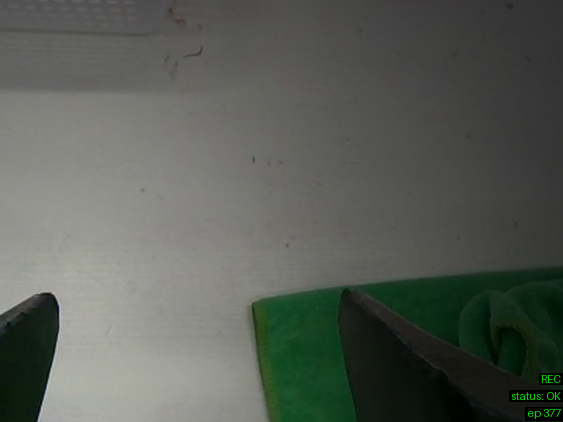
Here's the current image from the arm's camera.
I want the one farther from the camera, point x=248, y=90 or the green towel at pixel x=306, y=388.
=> Point x=248, y=90.
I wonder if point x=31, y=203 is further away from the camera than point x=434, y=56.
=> No.
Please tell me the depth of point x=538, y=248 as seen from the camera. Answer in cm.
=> 39.5 centimeters.
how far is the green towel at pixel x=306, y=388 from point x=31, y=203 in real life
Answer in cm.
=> 20.9 centimeters.
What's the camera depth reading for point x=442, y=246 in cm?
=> 38.2 centimeters.
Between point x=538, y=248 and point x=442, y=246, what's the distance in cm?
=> 6.9 centimeters.
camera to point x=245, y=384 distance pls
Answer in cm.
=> 33.4 centimeters.
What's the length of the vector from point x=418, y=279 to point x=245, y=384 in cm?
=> 13.2 centimeters.
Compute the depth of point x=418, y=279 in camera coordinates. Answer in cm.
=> 37.0 centimeters.
